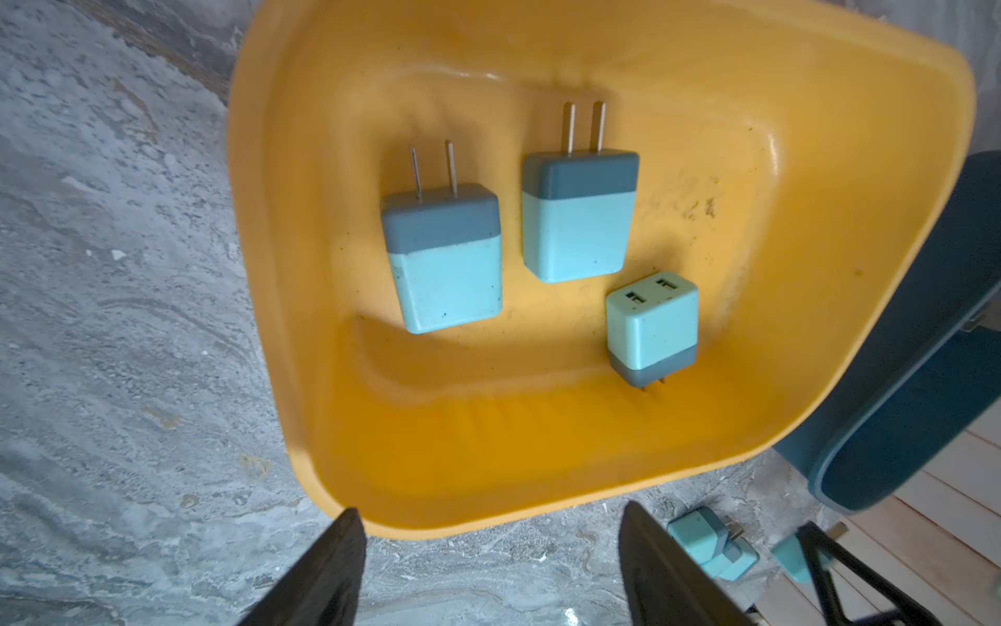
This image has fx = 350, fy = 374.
How far should the jaws open to grab the teal plug at (651, 311)? -> Approximately 4.4cm.
Range to the yellow tray? -> Approximately 16.3cm.
what depth is the teal plug at (651, 311) at -> Approximately 16.9cm.
